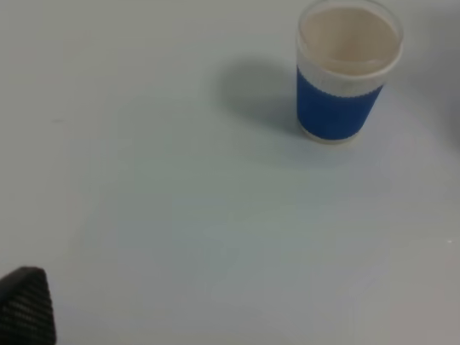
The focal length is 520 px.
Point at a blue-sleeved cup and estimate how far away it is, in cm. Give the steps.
Pixel: (350, 35)
Opposite edges: (297, 69), (392, 69)
Size in pixels = 392 - 297 = 95 px
Actual size ≈ 6.1 cm
Distance from the camera = focal length · actual size / size in pixels = 520 · 6.1 / 95 = 33.4 cm
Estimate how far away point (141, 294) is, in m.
0.35
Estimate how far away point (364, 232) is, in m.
0.37
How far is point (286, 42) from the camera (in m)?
0.47
